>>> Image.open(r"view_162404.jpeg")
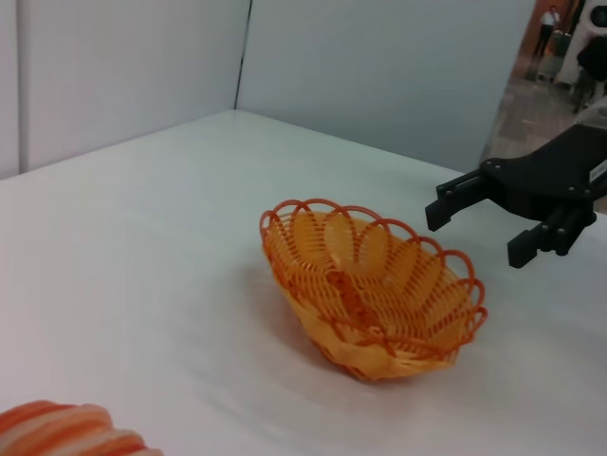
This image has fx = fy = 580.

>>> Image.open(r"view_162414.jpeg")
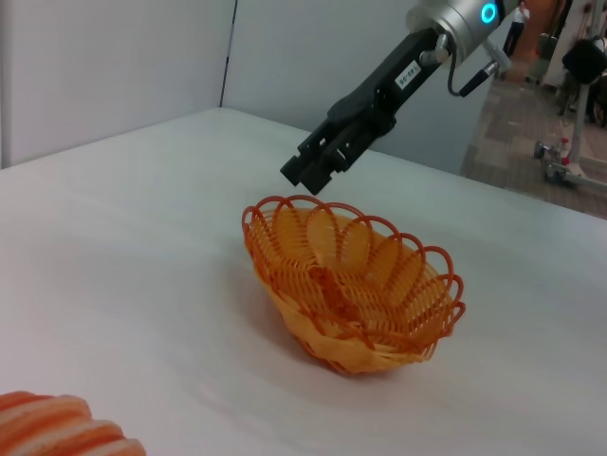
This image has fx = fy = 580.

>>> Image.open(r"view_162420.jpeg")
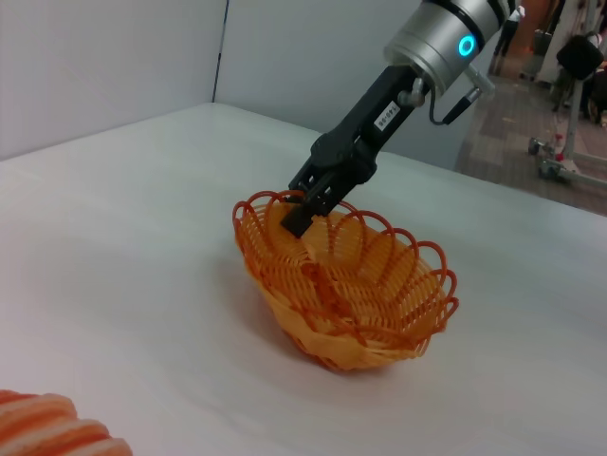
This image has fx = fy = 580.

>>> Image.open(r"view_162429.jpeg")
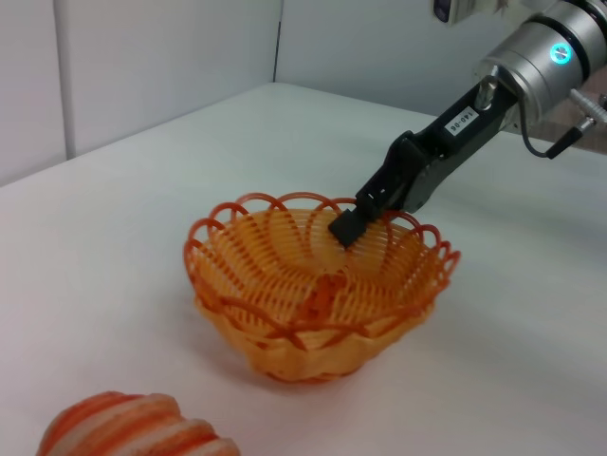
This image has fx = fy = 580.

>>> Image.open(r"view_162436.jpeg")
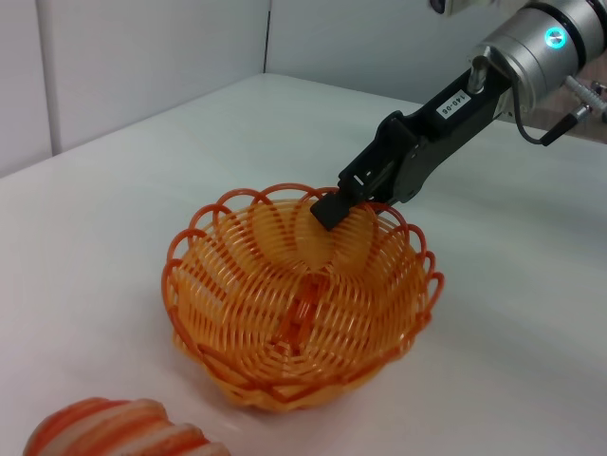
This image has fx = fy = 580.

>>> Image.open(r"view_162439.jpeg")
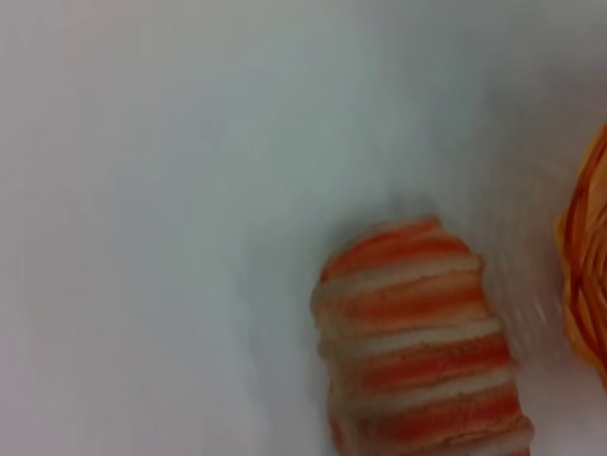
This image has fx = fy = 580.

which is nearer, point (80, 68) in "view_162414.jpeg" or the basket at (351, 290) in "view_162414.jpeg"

The basket at (351, 290) in "view_162414.jpeg" is nearer.

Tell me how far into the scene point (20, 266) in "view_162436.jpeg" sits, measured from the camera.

Close to 13.4 inches.

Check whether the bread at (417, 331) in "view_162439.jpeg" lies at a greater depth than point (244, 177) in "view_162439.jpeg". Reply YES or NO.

NO

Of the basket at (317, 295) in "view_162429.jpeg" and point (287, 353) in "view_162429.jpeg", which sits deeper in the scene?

The basket at (317, 295) in "view_162429.jpeg", it's more distant.

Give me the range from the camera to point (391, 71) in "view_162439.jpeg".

9.2 inches or so.

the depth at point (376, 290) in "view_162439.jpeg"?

Close to 7.0 inches.

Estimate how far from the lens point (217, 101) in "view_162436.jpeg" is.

26.3 inches or so.

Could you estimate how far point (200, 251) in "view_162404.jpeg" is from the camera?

17.0 inches.

